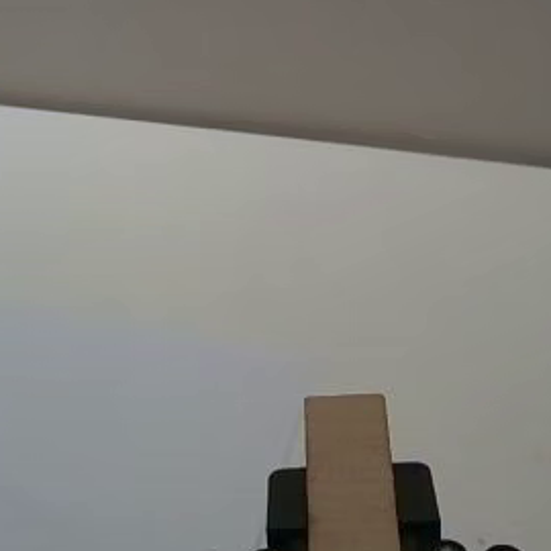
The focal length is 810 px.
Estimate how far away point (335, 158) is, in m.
0.41
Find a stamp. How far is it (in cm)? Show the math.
Location: (352, 490)
Edge pixels: (308, 525), (399, 520)
Size in pixels = sqrt((399 - 308)**2 + (525 - 520)**2) = 91 px
True size ~ 1.7 cm
Depth = focal length * true size / size in pixels = 810 * 1.7 / 91 = 15.1 cm
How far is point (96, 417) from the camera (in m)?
0.28
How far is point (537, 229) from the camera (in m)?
0.37
